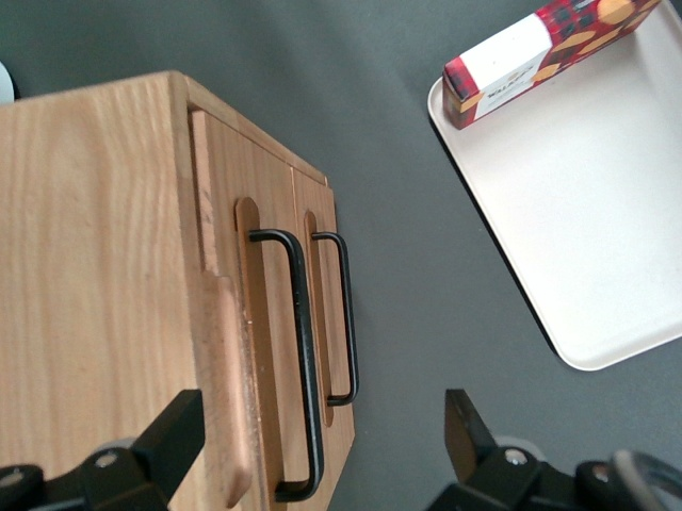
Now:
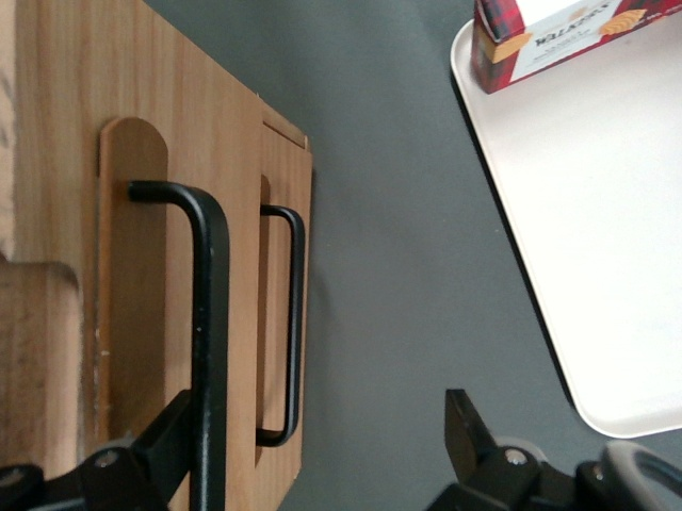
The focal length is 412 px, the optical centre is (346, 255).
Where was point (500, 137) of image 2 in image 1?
[473, 161]
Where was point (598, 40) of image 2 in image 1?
[531, 85]
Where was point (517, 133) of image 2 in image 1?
[484, 156]
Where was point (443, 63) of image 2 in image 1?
[423, 110]
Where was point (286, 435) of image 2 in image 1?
[352, 396]
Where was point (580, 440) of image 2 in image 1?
[564, 379]
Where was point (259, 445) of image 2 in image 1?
[331, 407]
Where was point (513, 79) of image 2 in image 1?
[475, 118]
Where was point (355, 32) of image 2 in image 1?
[352, 94]
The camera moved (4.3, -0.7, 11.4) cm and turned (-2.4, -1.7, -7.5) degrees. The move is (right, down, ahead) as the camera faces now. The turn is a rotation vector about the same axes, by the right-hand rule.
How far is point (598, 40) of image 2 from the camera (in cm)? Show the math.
In image 1: (531, 85)
Lens distortion: small
Corrected for the turn = (531, 85) rotated by (2.4, 1.7, 7.5) degrees = (572, 89)
Disparity in y = 89 - 40 = 49 px
Pixels from centre = 89 - 255 = -166 px
Depth = (focal length * move down - pixels from centre * move ahead) / disparity = (412 * (-0.7) - (-166) * 11.4) / 49 = (-288.4 - (-1892.4)) / 49 = 1604 / 49 = 32.7 cm
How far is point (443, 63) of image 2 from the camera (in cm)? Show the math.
In image 1: (423, 110)
Lens distortion: small
Corrected for the turn = (423, 110) rotated by (2.4, 1.7, 7.5) degrees = (457, 102)
Disparity in y = 102 - 63 = 39 px
Pixels from centre = 102 - 255 = -153 px
Depth = (focal length * move down - pixels from centre * move ahead) / disparity = (412 * (-0.7) - (-153) * 11.4) / 39 = (-288.4 - (-1744.2)) / 39 = 1455.8 / 39 = 37.3 cm
